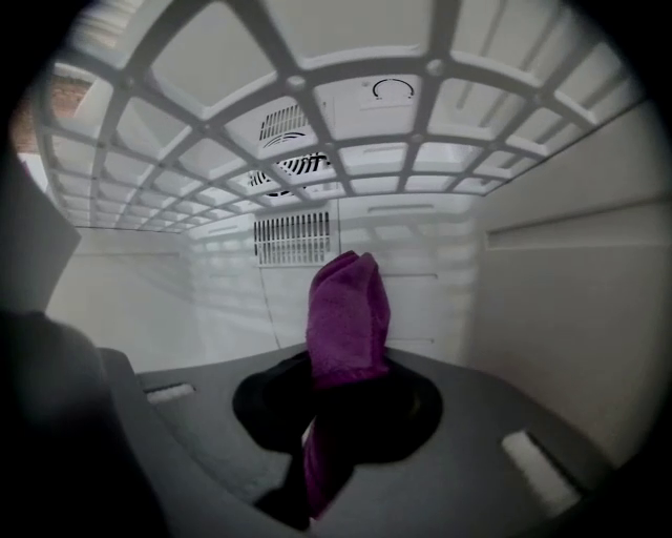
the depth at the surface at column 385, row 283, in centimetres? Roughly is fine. I'd estimate 13 centimetres.
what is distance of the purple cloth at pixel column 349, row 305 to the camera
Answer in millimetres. Somewhere near 93 millimetres.
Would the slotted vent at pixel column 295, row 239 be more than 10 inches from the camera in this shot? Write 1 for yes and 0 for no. 0
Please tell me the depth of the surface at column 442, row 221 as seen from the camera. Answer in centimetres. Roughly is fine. Around 12 centimetres.
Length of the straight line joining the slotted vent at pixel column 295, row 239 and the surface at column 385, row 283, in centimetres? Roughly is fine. 9 centimetres or so.
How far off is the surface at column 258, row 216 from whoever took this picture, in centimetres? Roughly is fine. Estimated at 16 centimetres.
